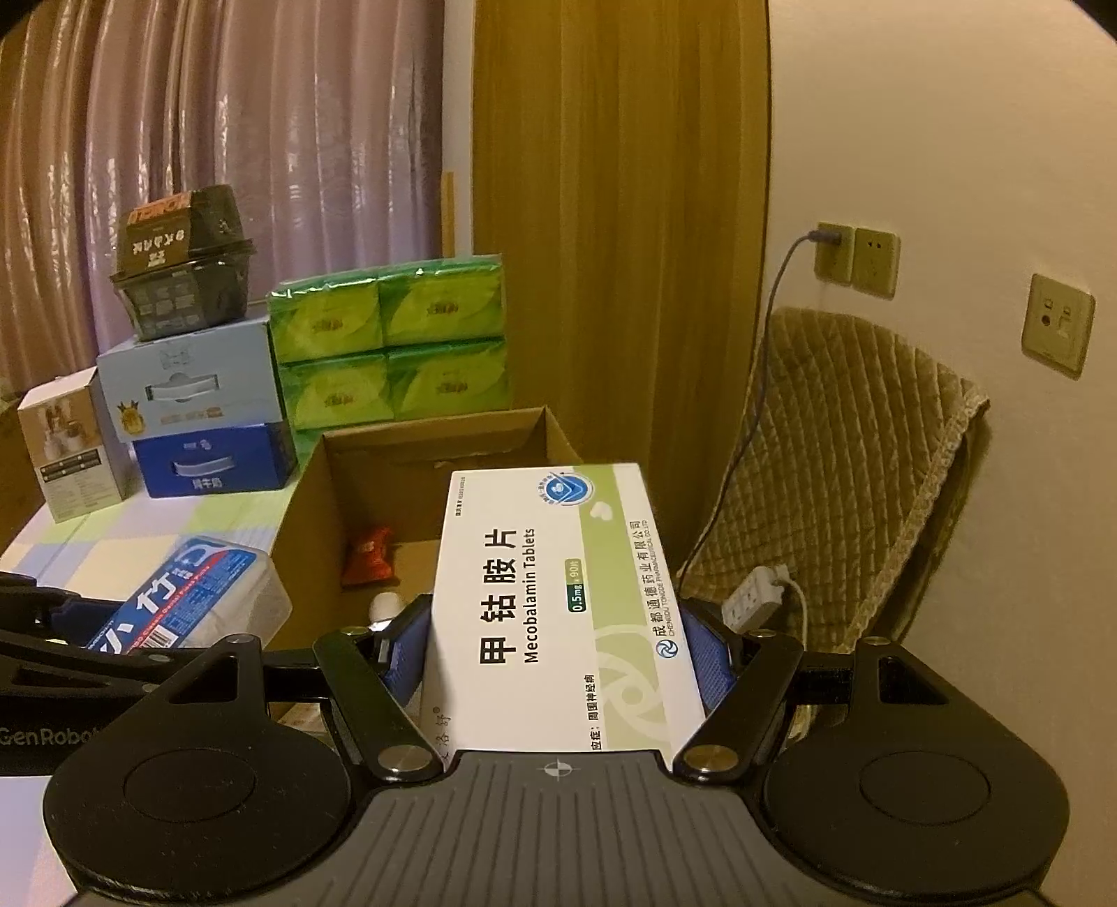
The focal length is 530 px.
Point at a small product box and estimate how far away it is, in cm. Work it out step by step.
Pixel: (556, 621)
Edge pixels: (432, 609), (680, 615)
Size in the image = √((680 − 432)² + (615 − 609)²) = 248 px
True size ≈ 6.3 cm
Distance = focal length × true size / size in the image = 530 × 6.3 / 248 = 13.5 cm
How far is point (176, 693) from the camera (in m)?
0.06
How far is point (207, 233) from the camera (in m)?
0.45
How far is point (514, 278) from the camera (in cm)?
73.4
